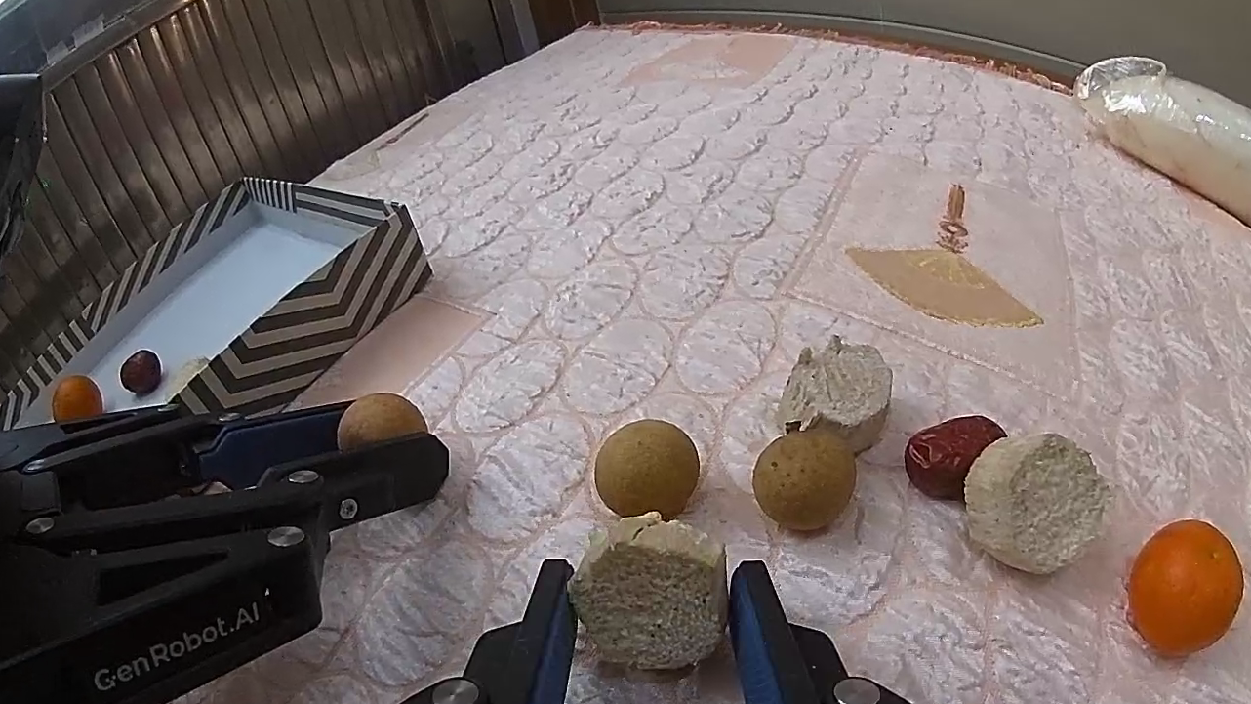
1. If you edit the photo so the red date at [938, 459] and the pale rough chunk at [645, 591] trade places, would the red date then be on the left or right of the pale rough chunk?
Left.
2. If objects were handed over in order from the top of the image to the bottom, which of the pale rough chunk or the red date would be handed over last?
The pale rough chunk.
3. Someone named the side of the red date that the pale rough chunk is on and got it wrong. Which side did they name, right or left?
Right.
